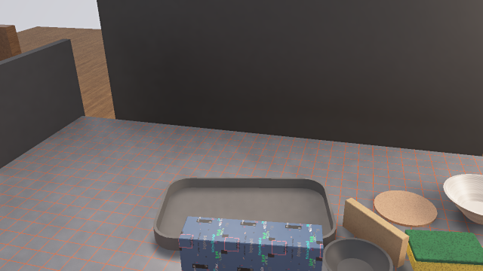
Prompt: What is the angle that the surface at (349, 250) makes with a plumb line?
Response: 45°

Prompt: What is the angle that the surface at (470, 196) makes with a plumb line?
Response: 45°

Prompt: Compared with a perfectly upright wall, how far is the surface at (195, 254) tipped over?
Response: 0°

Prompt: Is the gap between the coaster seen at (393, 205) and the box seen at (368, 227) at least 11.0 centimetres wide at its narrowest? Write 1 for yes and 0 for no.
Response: 0

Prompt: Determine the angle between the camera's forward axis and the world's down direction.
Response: 64°

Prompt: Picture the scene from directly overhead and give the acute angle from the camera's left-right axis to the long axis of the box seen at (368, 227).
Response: 59°

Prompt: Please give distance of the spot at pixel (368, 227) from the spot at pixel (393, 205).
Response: 11.7 centimetres

